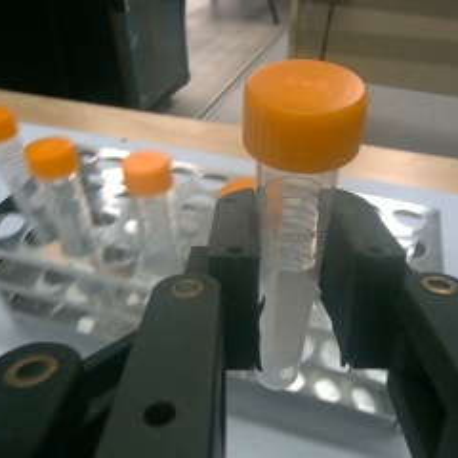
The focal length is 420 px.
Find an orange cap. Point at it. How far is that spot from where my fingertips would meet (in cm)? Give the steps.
Where the fingertips would meet: pixel (291, 253), depth ≈ 11.2 cm
Orange cap: pixel (145, 166), depth ≈ 16.7 cm
Ahead = object depth - fingertip depth = 16.7 - 11.2 = 5.5 cm
Right of the fingertips ≈ -5.4 cm
Down from the fingertips ≈ -3.2 cm
Straight-line distance = √(ahead² + right² + down²) = √(5.5² + (-5.4)² + (-3.2)²) = 8.3 cm
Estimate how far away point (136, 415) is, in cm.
4.8
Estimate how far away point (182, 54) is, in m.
2.02
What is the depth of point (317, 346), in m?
0.20
